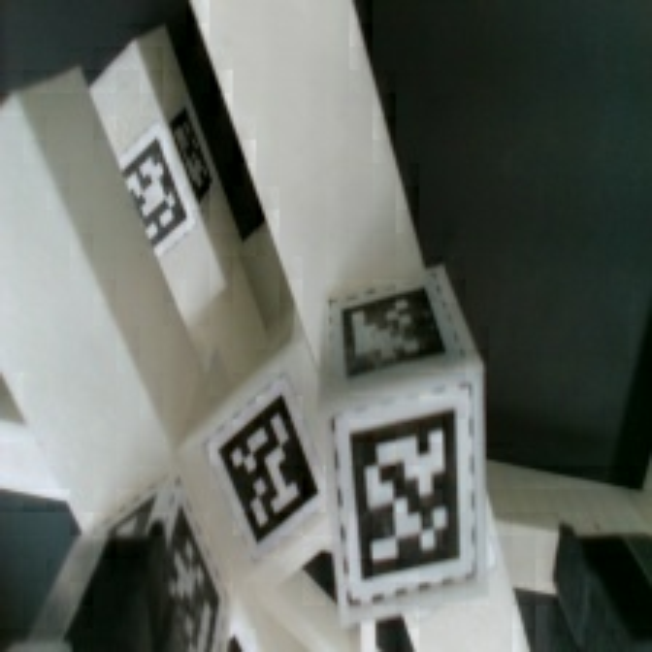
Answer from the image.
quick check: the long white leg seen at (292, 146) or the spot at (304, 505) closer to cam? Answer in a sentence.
It's the long white leg seen at (292, 146).

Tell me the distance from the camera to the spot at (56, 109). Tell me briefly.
Around 0.114 m.

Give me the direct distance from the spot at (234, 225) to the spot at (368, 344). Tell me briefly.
Roughly 0.126 m.

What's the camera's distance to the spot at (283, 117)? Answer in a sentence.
The depth is 0.104 m.

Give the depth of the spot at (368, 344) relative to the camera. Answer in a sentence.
That's 0.098 m.

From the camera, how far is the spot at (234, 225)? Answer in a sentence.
I'd estimate 0.210 m.

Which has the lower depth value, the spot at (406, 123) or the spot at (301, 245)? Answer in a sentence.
The spot at (301, 245) sits closer.

